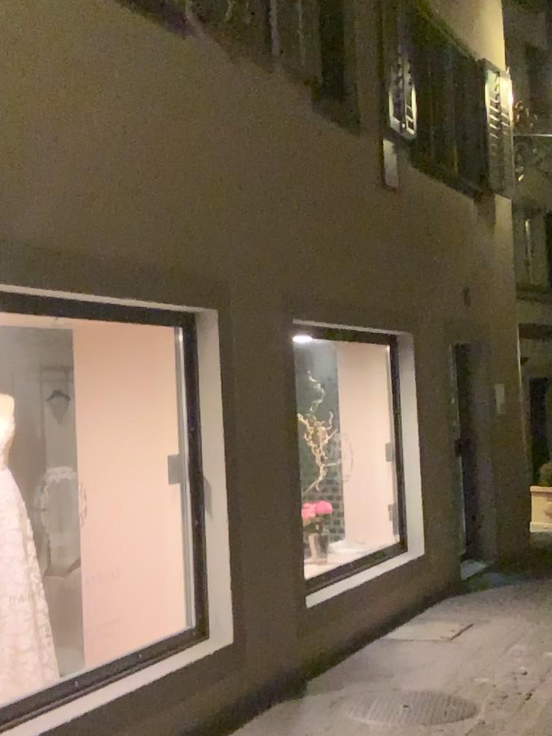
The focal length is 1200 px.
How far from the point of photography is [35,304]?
478 centimetres

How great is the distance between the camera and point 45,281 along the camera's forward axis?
15.7 ft

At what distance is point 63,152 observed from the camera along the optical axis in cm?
496

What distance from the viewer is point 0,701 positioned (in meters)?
4.67
